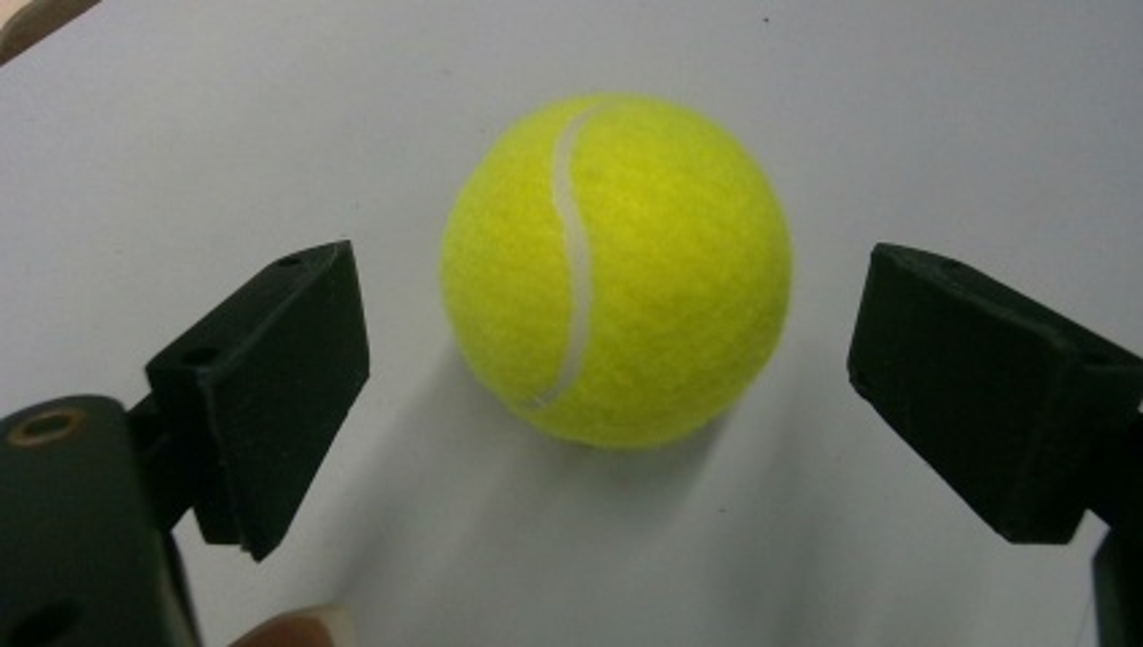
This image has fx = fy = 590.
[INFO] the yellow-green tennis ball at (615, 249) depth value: 8.5 cm
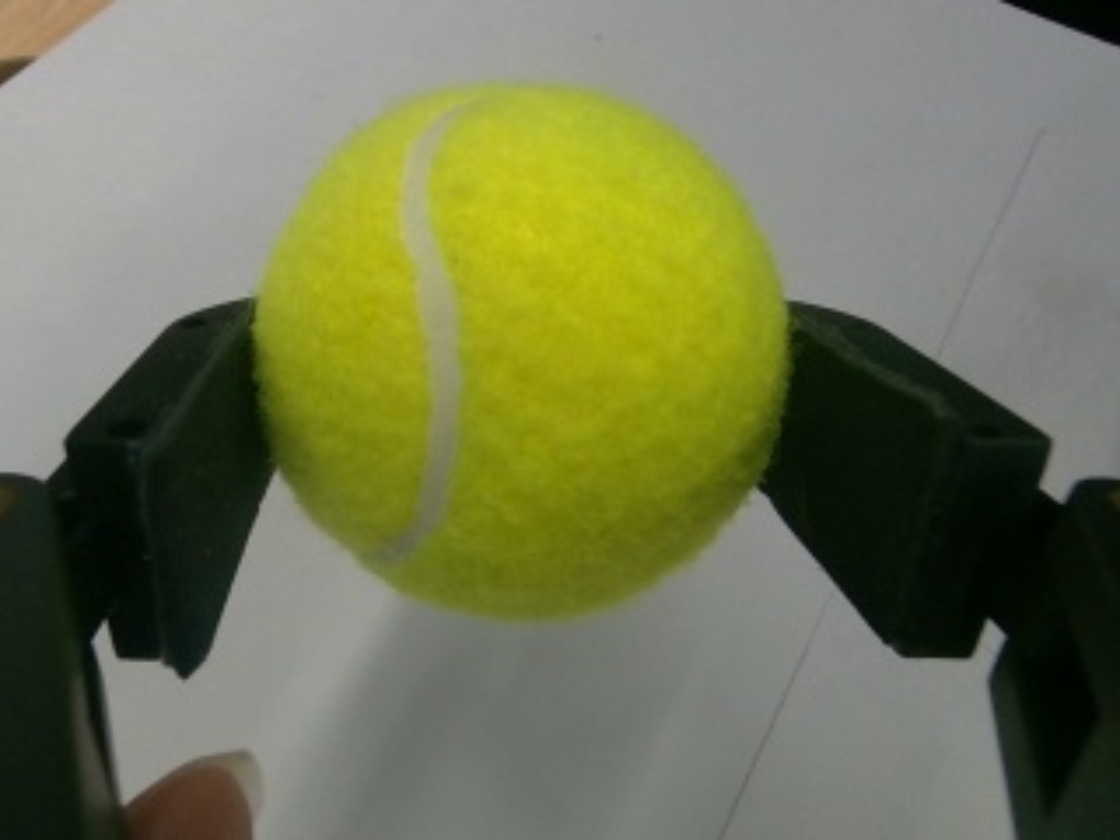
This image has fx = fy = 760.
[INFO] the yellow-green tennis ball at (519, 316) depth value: 8.1 cm
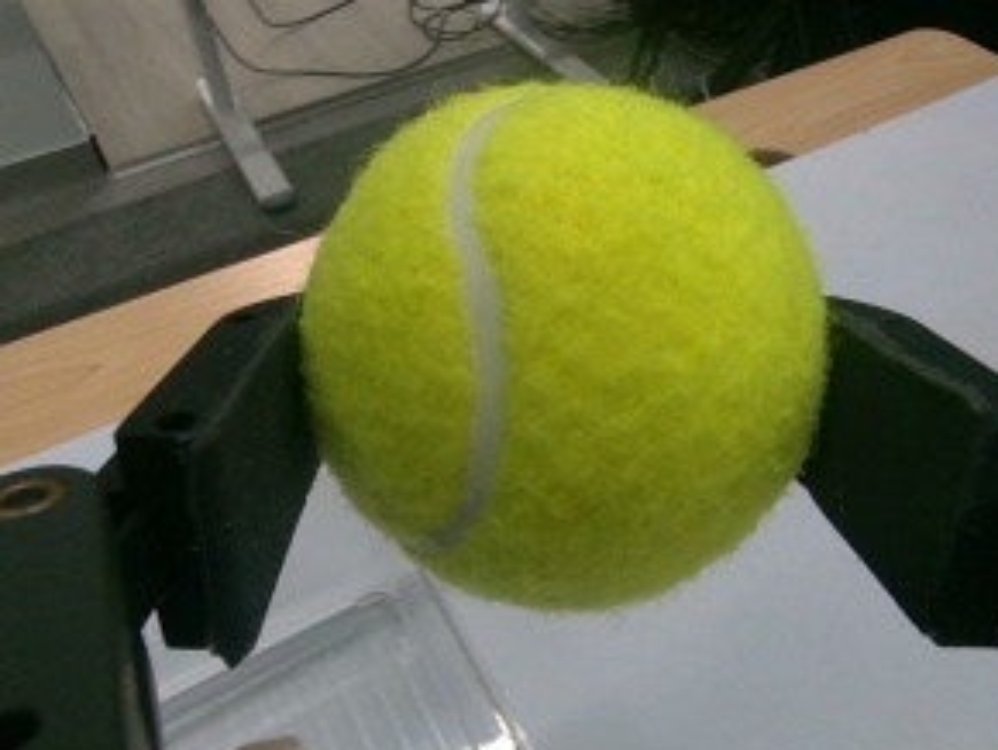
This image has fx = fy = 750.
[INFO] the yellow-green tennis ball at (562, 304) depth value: 8.0 cm
